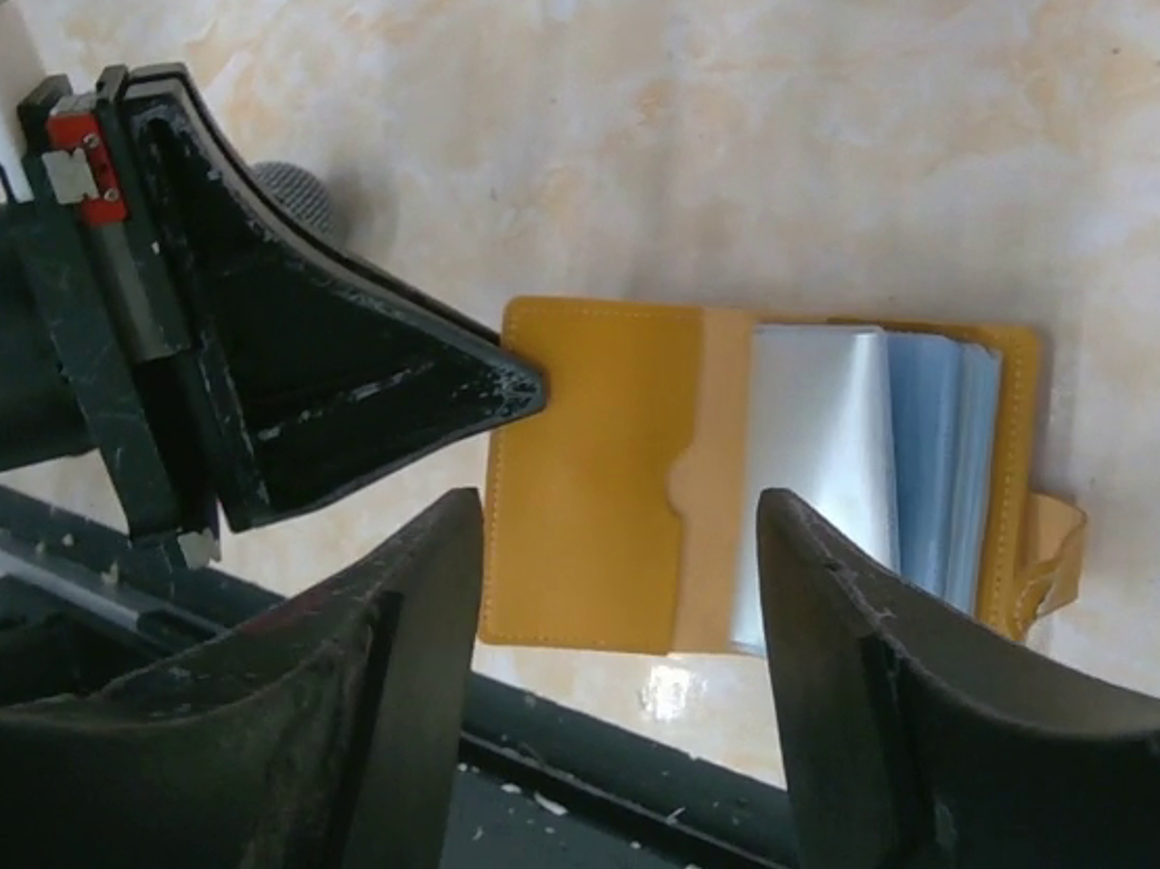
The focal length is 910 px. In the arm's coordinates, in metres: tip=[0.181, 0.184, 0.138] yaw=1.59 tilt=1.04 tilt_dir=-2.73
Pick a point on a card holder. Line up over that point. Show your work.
Card holder: pixel (620, 465)
Where the gripper would land: (848, 476)
Error right in the image ≈ -0.060 m
Error up in the image ≈ 0.002 m
Image right, in the arm's axes = (cos(yaw), sin(yaw)) = (cos(1.59), sin(1.59)) = (-0.019, 1.000)
Image up, in the arm's axes = (-sin(yaw), cos(yaw)) = (-1.000, -0.019)
Move = error right · image right + error up · image up = -0.060 · (-0.019, 1.000) + 0.002 · (-1.000, -0.019) = (-0.001, -0.060) m
New position = tip + move = (0.181, 0.184) + (-0.001, -0.060) = (0.180, 0.124) m
Length of the move = √((-0.001)² + (-0.060)²) = 0.060 m
Already lined up (within 0.02 m)? 0.060 ≥ 0.02, so no
